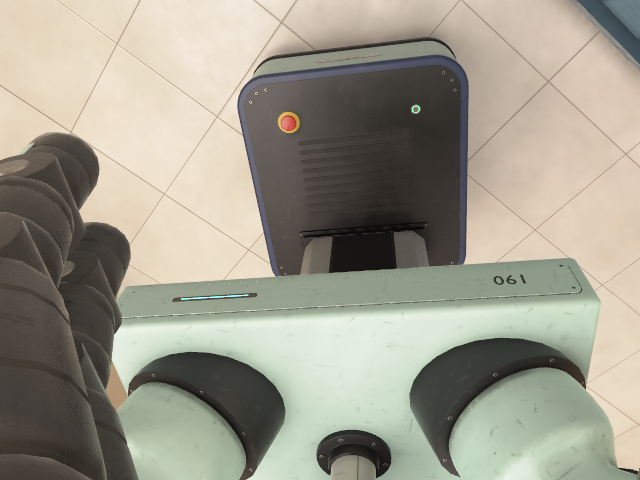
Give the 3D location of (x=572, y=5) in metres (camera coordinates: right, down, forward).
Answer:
(0.579, -0.538, 1.193)

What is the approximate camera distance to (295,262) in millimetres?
1306

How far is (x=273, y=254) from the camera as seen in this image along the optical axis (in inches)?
51.15

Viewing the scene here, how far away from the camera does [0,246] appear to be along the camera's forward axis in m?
0.09

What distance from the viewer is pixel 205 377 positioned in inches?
20.95

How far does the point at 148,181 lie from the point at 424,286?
1.17 m

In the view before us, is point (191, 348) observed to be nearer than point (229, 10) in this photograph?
Yes

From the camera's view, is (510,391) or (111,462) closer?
(111,462)

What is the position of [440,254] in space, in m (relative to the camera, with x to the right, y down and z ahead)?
(0.292, 0.035, 1.261)

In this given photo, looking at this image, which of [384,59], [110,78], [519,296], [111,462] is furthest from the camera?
[110,78]

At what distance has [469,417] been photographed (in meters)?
0.48

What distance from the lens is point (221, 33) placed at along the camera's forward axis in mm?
1283

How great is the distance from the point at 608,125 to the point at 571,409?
1112 millimetres

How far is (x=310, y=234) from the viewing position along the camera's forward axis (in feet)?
4.11

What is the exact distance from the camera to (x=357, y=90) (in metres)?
1.07

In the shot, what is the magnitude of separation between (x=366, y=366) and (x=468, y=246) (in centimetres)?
107.4

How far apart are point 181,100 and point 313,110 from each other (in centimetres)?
46.0

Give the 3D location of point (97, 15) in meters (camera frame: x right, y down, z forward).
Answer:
(-0.549, -0.554, 1.284)

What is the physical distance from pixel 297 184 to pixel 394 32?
17.39 inches

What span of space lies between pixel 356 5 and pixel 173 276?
38.86 inches

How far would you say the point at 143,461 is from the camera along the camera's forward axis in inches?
18.94

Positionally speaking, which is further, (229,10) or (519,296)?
(229,10)

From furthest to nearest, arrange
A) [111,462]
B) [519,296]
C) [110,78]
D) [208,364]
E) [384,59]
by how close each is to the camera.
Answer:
1. [110,78]
2. [384,59]
3. [208,364]
4. [519,296]
5. [111,462]
